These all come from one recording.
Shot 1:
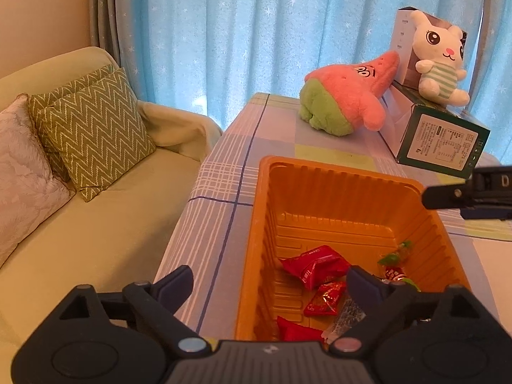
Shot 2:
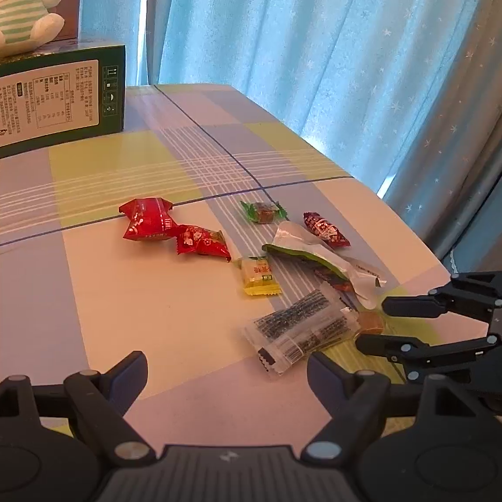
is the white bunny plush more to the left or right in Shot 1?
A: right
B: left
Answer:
A
